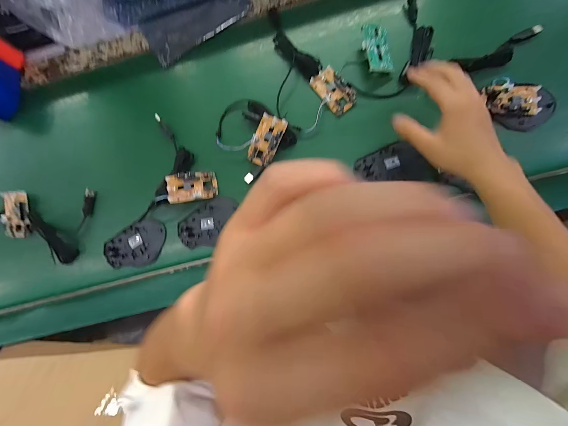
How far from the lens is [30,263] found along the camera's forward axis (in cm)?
50.9

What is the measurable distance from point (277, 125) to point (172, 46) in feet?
0.887

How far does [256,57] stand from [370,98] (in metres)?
0.232

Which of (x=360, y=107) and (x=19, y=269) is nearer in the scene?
(x=360, y=107)

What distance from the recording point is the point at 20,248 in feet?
1.623

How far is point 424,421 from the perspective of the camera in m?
0.216

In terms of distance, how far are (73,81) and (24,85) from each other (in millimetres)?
101

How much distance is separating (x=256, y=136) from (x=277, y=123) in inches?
1.65

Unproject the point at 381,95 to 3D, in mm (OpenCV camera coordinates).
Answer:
(169, -205, 447)

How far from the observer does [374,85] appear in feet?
1.483

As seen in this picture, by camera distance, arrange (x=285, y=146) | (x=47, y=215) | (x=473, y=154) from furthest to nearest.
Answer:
(x=47, y=215) → (x=285, y=146) → (x=473, y=154)

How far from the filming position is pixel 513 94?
411 mm

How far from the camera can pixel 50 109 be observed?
0.518 meters

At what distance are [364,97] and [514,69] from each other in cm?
39.5

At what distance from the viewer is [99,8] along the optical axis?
1.612ft

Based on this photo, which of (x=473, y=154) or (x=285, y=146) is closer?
(x=473, y=154)

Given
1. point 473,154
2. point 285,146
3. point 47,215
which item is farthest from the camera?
point 47,215

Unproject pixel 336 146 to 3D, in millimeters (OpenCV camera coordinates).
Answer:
(87, -112, 429)

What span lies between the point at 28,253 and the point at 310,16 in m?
0.705

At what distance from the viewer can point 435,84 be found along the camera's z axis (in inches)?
12.50

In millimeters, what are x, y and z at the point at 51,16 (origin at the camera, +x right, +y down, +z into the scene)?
(-433, -367, 480)

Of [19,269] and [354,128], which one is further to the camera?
[19,269]

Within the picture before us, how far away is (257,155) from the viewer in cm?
43.2
